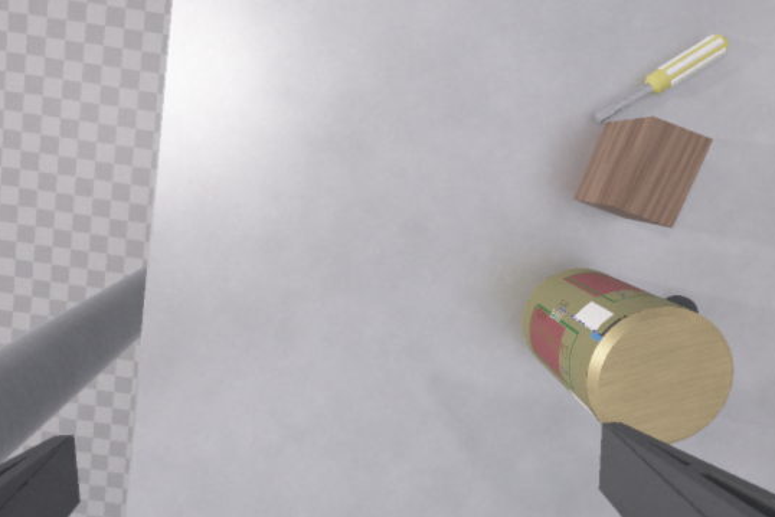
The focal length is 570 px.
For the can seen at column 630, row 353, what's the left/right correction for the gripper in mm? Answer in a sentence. The lateral shift required before the jaws line up with the can seen at column 630, row 353 is 146 mm right.
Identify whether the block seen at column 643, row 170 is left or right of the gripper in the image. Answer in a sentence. Relative to the gripper, the block seen at column 643, row 170 is on the right.
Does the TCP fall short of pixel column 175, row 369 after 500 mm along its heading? nope
